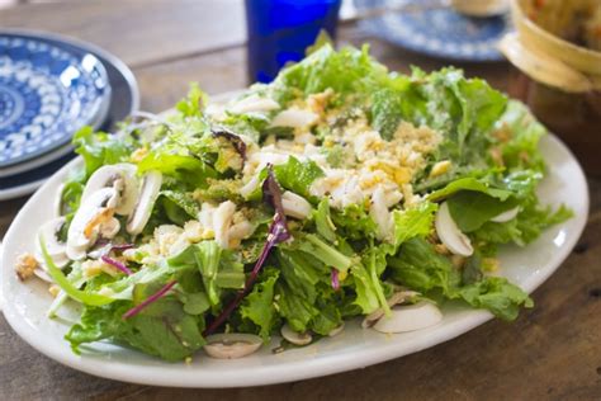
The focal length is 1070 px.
**From the viewpoint of this shot, is the sliced mushroom at column 90, row 221 under 30 cm away? Return a boolean.**
false

**between pixel column 29, row 123 and the leafy salad greens at column 296, row 208 which is further from camera**
The more distant is pixel column 29, row 123.

**Report the depth value at pixel column 405, row 136.**
Roughly 66.1 cm from the viewpoint.

**Quick one: depth of pixel column 497, row 297?**
Depth: 58.7 cm.

**Please tell me the depth of pixel column 559, row 124 as seen from the camera.**
It's about 76.7 cm away.

